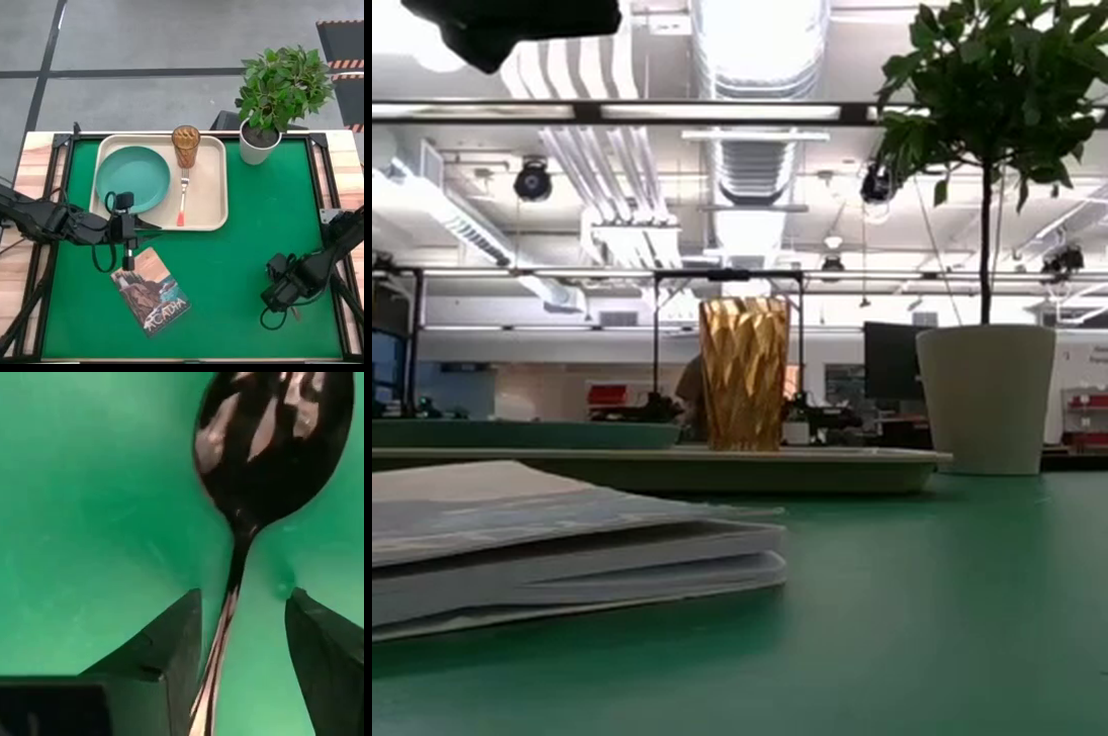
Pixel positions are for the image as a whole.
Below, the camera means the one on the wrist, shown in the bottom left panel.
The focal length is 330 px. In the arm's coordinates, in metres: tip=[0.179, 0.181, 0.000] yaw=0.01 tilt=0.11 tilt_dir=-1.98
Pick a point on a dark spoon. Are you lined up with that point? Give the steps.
Dark spoon: at (272, 442)
Where the gripper would land: (249, 599)
Offset right in the image ≈ 0.005 m
Offset up in the image ≈ 0.053 m
Image right, in the arm's axes = (cos(yaw), sin(yaw)) = (cos(0.01), sin(0.01)) = (1.000, 0.010)
Image up, in the arm's axes = (-sin(yaw), cos(yaw)) = (-0.010, 1.000)
Move = offset right · image right + offset up · image up = 0.005 · (1.000, 0.010) + 0.053 · (-0.010, 1.000) = (0.004, 0.053) m
New position = tip + move = (0.179, 0.181) + (0.004, 0.053) = (0.183, 0.234) m
Length of the move = √(0.004² + 0.053²) = 0.053 m
Lined up (within 0.02 m)? 0.053 ≥ 0.02, so no
